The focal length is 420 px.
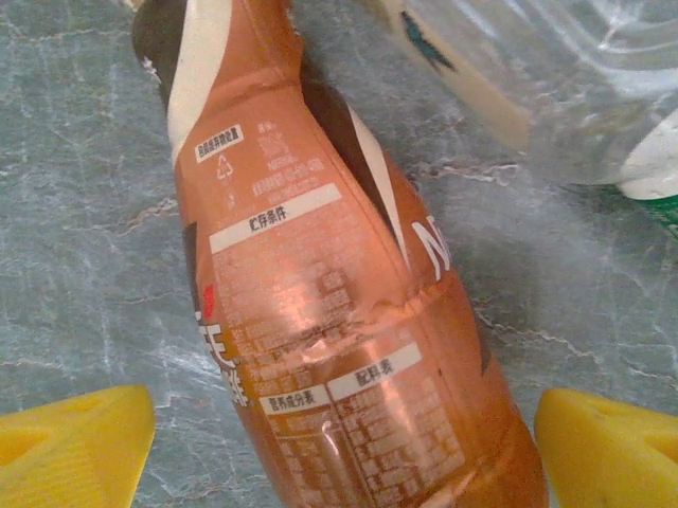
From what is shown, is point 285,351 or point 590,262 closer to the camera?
point 285,351

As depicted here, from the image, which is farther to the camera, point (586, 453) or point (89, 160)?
point (89, 160)

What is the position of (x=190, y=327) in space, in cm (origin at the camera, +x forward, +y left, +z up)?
(13.5, 5.0, -2.5)

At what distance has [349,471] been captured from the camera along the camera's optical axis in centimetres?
6.9

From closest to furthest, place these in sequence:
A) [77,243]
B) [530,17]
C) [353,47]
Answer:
[530,17]
[353,47]
[77,243]

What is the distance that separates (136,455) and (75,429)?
0.072 feet

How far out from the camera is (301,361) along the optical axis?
68 mm

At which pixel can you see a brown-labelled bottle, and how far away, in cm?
(319, 318), 6.8 cm

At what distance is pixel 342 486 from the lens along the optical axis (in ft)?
0.230

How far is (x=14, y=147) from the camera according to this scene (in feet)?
0.424

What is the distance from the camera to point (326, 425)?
69mm

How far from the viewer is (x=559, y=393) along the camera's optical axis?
8.6 cm

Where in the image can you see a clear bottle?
(551, 85)

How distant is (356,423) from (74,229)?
11.5cm

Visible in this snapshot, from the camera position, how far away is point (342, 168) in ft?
0.232

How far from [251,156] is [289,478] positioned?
58mm

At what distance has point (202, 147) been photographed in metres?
0.077

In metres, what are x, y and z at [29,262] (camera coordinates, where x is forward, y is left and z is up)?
(0.137, 0.105, -0.004)

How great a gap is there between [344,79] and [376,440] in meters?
0.091
